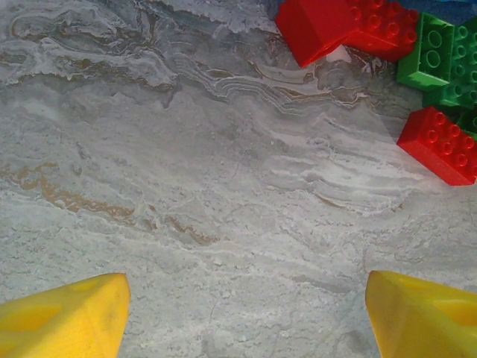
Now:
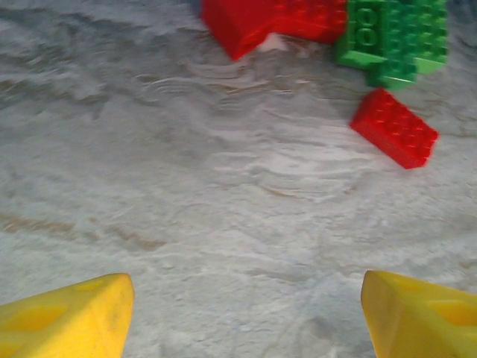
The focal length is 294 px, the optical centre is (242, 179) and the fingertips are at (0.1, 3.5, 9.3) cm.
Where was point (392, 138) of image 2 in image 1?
[442, 157]
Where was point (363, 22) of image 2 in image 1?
[431, 43]
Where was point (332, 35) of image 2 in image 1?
[398, 53]
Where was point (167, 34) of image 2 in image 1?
[241, 32]
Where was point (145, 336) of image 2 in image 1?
[189, 331]
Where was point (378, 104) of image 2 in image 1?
[430, 123]
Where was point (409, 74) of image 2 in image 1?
[468, 101]
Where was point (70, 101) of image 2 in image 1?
[143, 87]
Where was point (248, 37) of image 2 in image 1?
[326, 45]
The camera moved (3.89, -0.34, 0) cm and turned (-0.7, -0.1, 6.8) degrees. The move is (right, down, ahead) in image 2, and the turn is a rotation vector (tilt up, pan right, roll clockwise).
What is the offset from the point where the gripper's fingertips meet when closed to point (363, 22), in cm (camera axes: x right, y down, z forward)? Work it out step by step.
Match in image 1: (431, 43)
Lens distortion: small
Corrected for the turn = (431, 43) rotated by (0.7, 0.1, -6.8) degrees = (415, 17)
Shift in x = 415 - 363 = 52 px
Pixels from centre = 415 - 242 = 173 px
Depth = (focal length * move right - pixels from centre * move ahead) / shift = (294 * 3.89 - 173 * 0) / 52 = (1143.66 - 0) / 52 = 1143.66 / 52 = 22.0 cm
Right of the camera ~ 9.2 cm
Down from the camera ~ -12.0 cm
From the fingertips = (right, down, depth) - fingertips = (9.2, -12.0, 22.0) - (0.1, 3.5, 9.3) = (9.1, -15.5, 12.7) cm
Between the fingers? no
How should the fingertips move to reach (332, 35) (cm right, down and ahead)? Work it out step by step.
Match in image 1: (398, 53)
Lens distortion: small
Corrected for the turn = (398, 53) rotated by (0.7, 0.1, -6.8) degrees = (383, 31)
Shift in x = 383 - 332 = 51 px
Pixels from centre = 383 - 242 = 141 px
Depth = (focal length * move right - pixels from centre * move ahead) / shift = (294 * 3.89 - 141 * 0) / 51 = (1143.66 - 0) / 51 = 1143.66 / 51 = 22.4 cm
Right of the camera = (x - centre x) * depth / focal length = (332 - 242) * 22.4 / 294 = 6.9 cm
Down from the camera = (y - centre y) * depth / focal length = (35 - 179) * 22.4 / 294 = -11.0 cm
From the fingertips = (right, down, depth) - fingertips = (6.9, -11.0, 22.4) - (0.1, 3.5, 9.3) = (6.8, -14.5, 13.1) cm
Between the fingers? no
